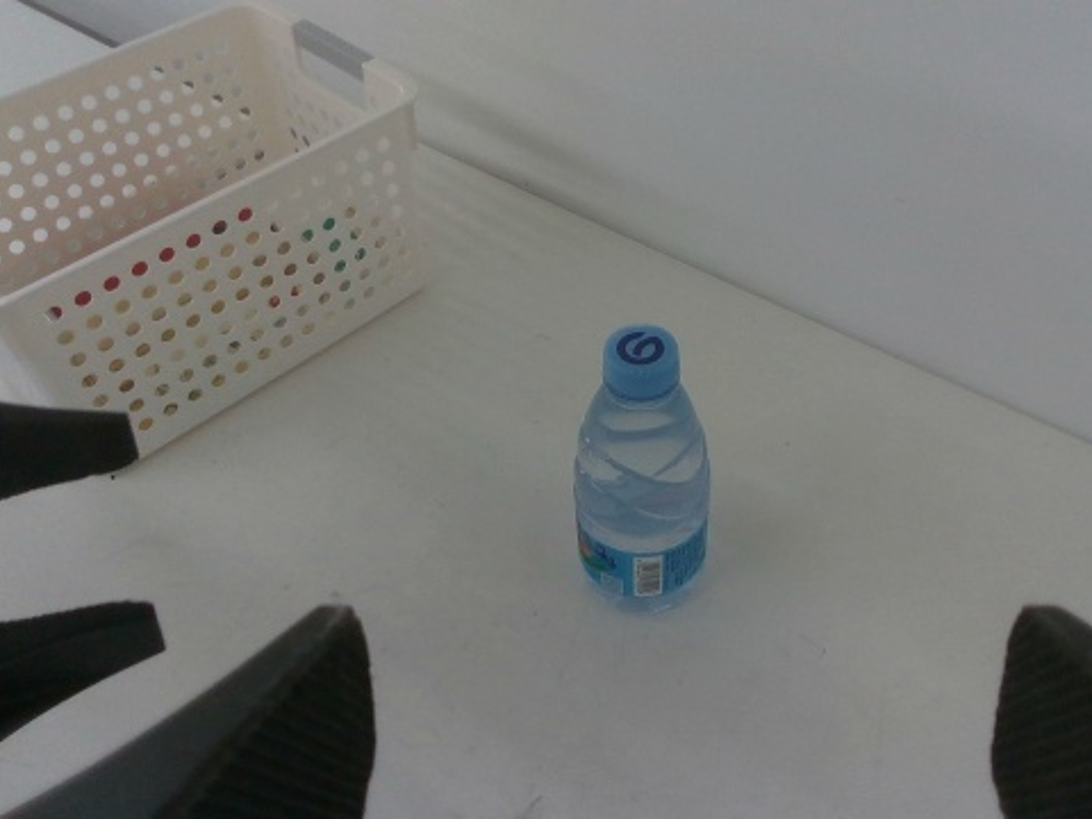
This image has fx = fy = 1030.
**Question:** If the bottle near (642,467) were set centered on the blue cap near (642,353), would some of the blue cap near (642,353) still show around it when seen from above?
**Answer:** No.

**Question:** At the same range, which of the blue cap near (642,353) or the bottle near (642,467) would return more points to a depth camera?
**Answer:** The bottle.

